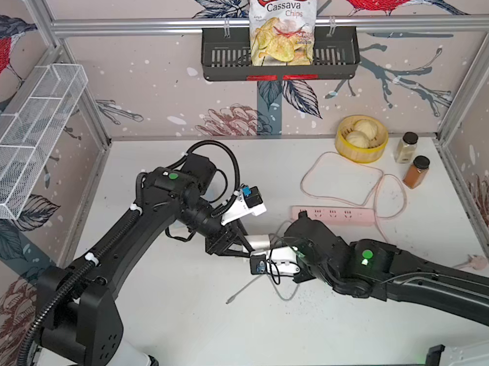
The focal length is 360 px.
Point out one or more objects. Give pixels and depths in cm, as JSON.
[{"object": "aluminium frame crossbar", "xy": [404, 25], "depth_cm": 94.4}, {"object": "white wire mesh shelf", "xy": [2, 181], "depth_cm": 72.1}, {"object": "orange spice jar", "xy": [414, 176], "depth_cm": 106.0}, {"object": "yellow bamboo steamer basket", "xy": [361, 139], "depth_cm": 112.8}, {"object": "pale spice jar", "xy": [404, 153], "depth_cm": 111.8}, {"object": "white bun in steamer", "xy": [364, 131], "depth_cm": 117.3}]
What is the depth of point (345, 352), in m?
0.816
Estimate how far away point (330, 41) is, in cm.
94.4
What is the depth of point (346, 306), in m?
0.869
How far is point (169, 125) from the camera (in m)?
1.247
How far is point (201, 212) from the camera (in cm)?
67.0
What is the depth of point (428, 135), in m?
1.256
